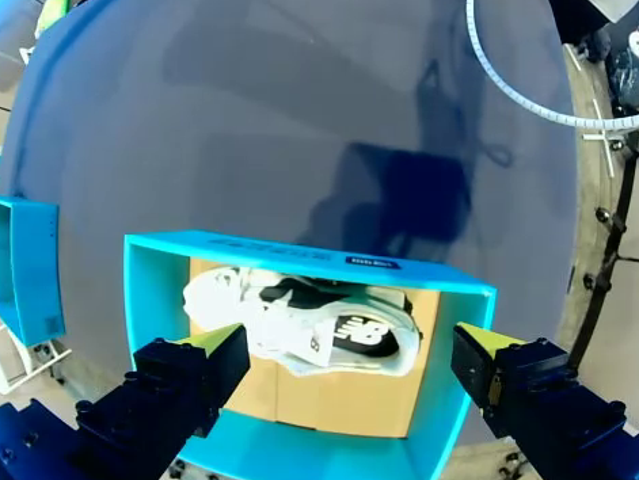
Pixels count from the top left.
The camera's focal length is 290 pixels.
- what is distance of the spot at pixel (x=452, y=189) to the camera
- The depth is 0.350 m.
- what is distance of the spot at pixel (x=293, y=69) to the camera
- The depth is 0.365 m.
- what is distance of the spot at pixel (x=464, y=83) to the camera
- The depth is 0.337 m.
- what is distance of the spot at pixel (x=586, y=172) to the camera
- The depth is 0.987 m.
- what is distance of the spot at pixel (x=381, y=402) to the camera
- The depth is 0.374 m.
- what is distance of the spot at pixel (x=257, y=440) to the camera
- The depth is 0.345 m.
